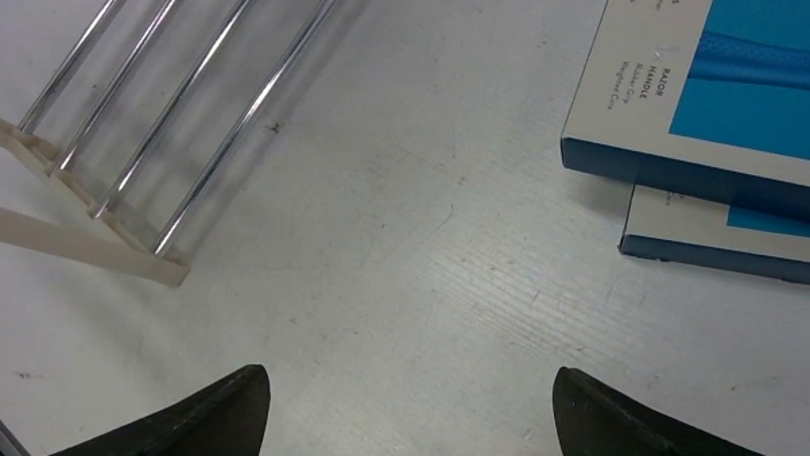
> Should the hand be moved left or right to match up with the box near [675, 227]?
For the box near [675, 227], it's right.
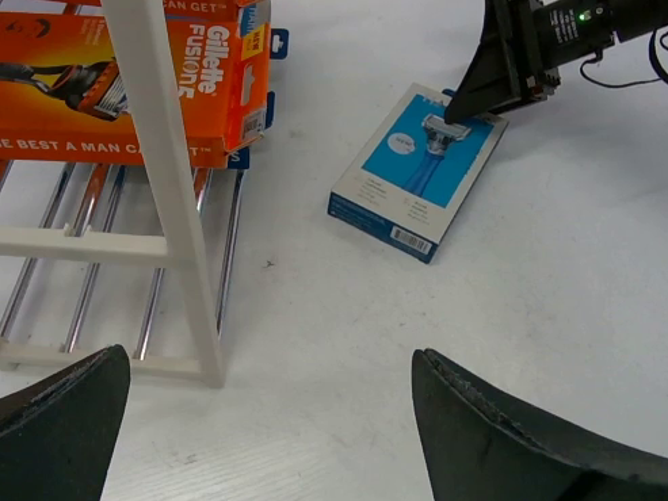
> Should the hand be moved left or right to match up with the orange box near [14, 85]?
For the orange box near [14, 85], it's left.
